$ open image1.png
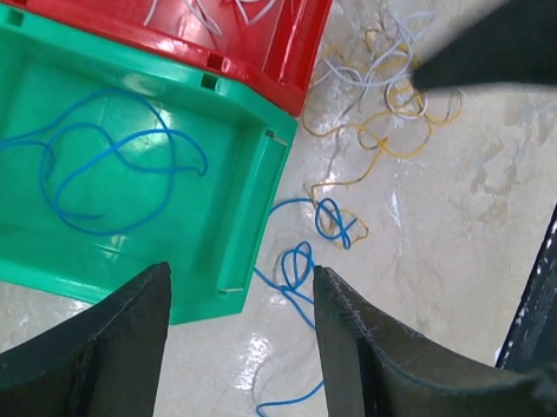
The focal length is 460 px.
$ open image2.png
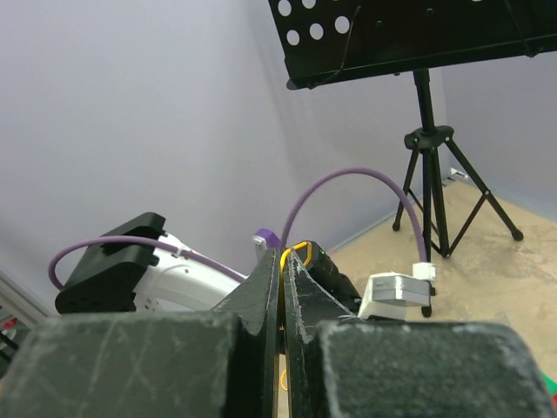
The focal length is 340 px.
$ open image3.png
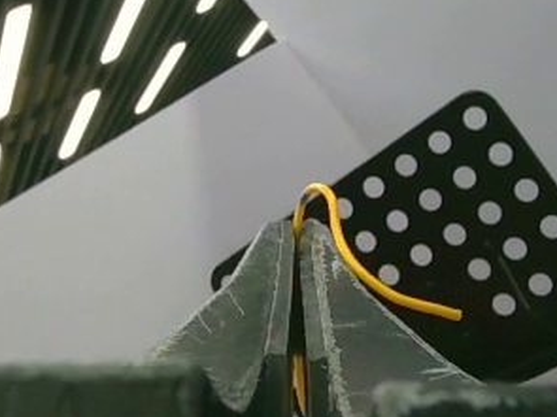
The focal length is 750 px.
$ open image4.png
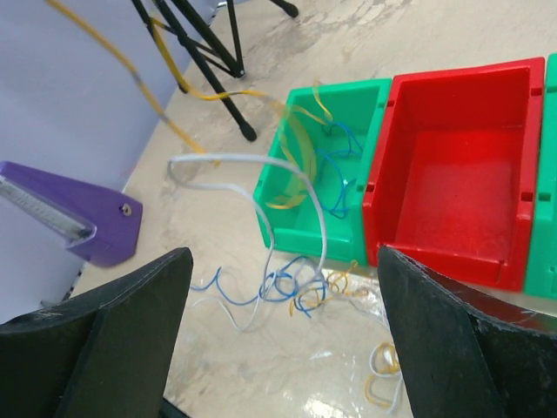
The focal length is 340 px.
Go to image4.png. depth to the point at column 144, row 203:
59.7 cm
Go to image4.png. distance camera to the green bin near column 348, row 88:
35.6 cm
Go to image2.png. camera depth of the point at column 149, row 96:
61.8 cm
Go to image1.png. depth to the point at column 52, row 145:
27.5 cm
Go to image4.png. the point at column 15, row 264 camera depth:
58.0 cm
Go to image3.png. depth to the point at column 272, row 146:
110.6 cm
